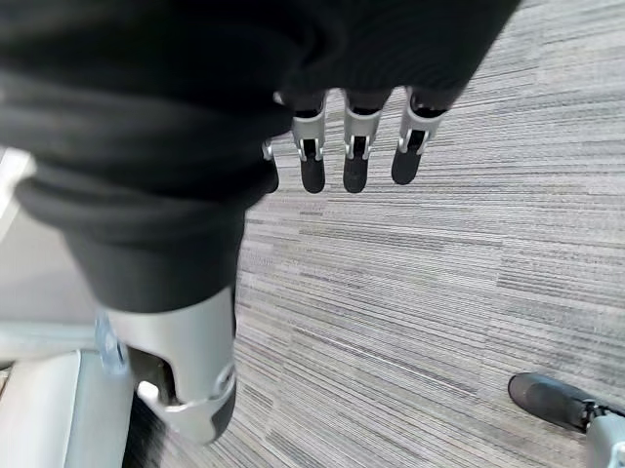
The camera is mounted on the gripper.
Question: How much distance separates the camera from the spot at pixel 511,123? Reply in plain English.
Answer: Approximately 0.624 meters.

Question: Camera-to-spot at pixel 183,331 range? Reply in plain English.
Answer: It's 0.062 meters away.

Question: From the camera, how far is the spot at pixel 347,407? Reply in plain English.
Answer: Maybe 0.683 meters.

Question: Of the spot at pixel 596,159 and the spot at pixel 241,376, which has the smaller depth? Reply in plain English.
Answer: Going with the spot at pixel 596,159.

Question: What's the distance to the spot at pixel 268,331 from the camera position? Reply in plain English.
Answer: 0.866 meters or so.

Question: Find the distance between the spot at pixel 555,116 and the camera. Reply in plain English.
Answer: Roughly 0.585 meters from the viewpoint.

